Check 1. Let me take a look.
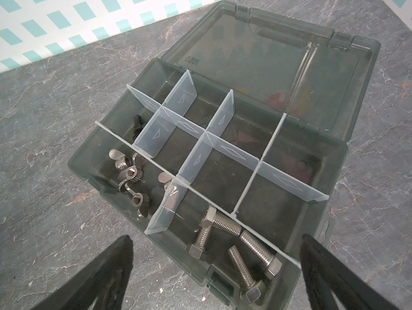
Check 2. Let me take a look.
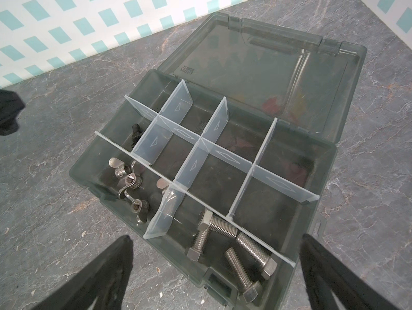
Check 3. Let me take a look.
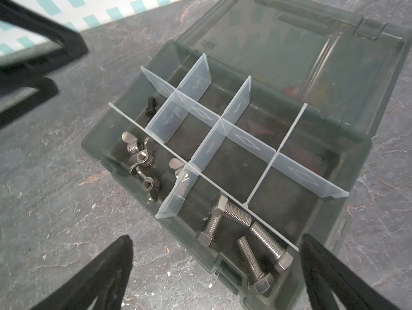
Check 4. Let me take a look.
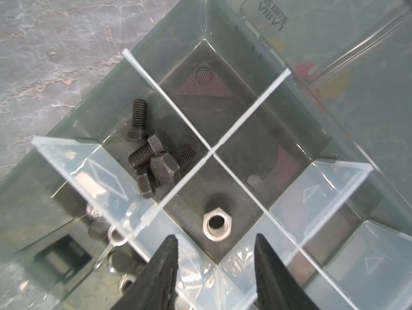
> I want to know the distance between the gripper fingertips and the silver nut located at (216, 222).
Roughly 2.2 inches.
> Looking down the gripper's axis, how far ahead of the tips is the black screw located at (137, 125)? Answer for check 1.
7.9 inches or so.
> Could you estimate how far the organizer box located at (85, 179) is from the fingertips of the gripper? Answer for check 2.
Estimated at 9.7 inches.
